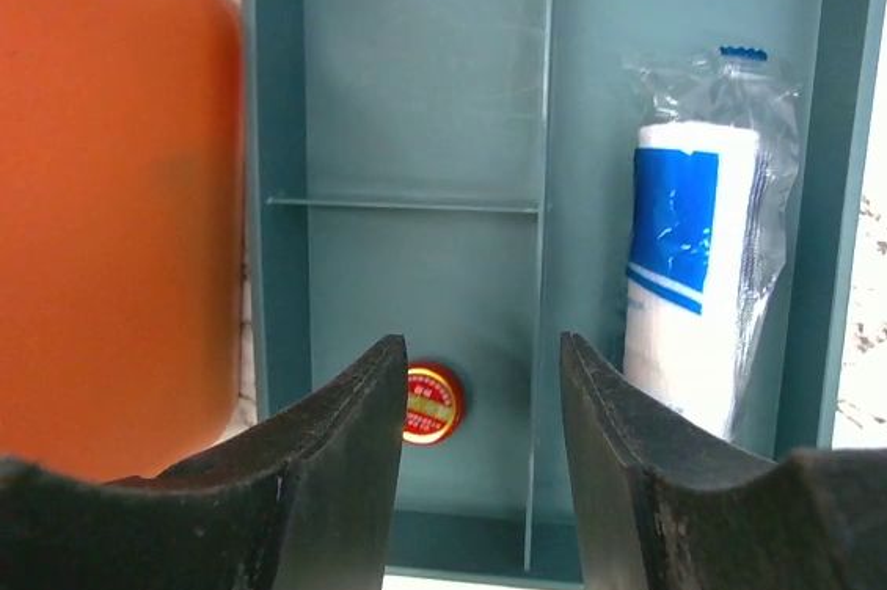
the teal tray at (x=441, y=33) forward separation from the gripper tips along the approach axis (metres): 0.085
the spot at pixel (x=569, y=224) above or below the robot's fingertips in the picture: above
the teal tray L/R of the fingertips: left
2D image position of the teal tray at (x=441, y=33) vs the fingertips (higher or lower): higher
